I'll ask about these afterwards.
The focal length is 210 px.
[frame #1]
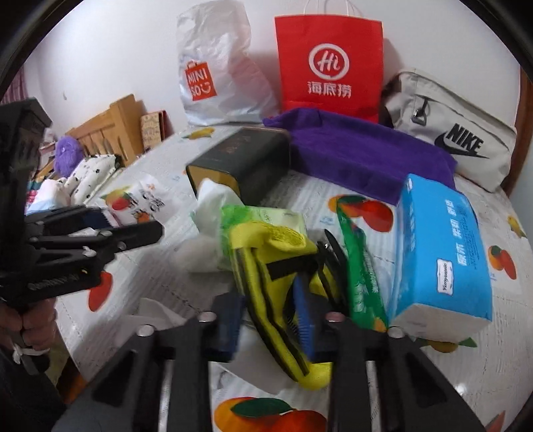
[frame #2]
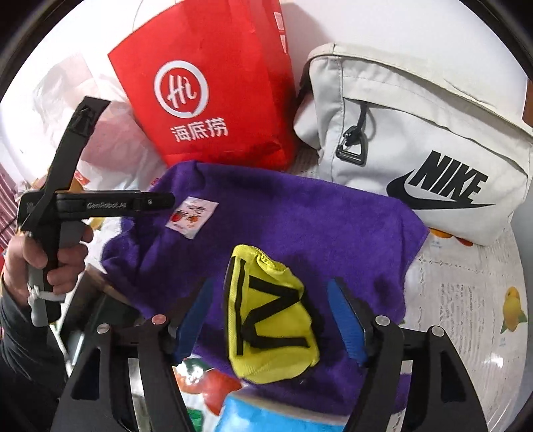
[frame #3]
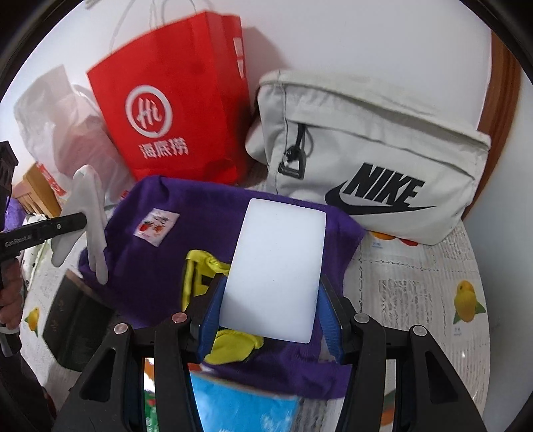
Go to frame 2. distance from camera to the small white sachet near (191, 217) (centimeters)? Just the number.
26.5
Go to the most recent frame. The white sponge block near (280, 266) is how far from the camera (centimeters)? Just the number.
11.3
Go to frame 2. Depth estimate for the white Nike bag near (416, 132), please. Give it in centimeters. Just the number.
13.8
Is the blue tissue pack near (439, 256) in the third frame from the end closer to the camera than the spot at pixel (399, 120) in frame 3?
Yes
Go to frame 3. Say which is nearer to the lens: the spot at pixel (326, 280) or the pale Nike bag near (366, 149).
spot at pixel (326, 280)
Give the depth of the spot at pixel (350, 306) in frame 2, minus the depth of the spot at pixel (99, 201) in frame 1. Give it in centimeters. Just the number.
-19.7
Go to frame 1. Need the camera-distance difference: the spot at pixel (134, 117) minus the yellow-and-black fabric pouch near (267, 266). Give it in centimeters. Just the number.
57.3
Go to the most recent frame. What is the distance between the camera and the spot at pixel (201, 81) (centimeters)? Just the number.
18.7
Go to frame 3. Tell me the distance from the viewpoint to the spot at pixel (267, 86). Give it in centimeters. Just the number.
19.8
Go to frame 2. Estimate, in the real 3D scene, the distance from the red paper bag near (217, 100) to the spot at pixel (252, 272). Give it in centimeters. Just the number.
19.6
